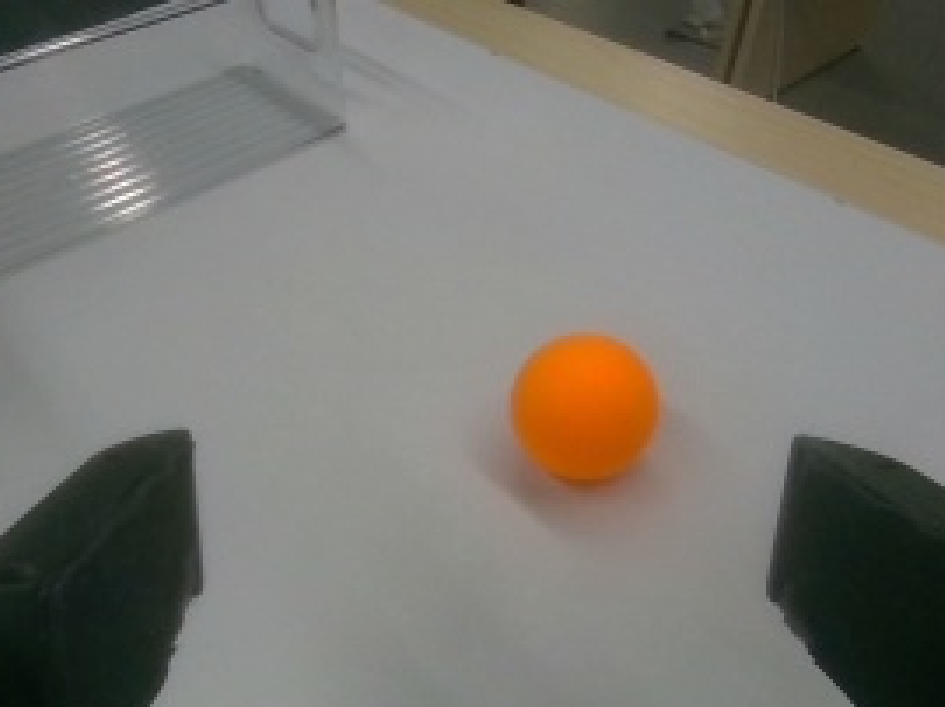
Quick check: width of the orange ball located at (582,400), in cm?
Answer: 4.0 cm.
